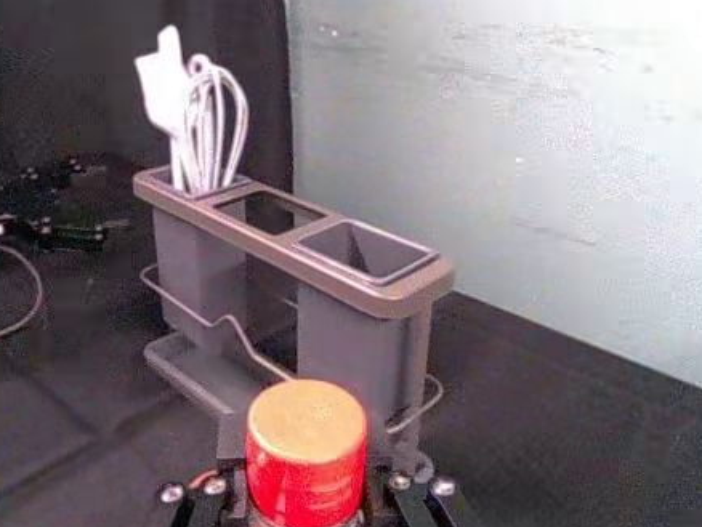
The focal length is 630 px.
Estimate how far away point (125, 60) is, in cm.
99.0
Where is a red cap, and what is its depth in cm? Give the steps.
Pixel: (308, 425)
Endpoints: (247, 455), (364, 455)
Span in pixels = 364 - 247 = 117 px
Actual span ≈ 2.3 cm
Depth = focal length · actual span / span in pixels = 630 · 2.3 / 117 = 12.4 cm
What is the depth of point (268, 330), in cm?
55.7
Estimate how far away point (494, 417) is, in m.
0.453
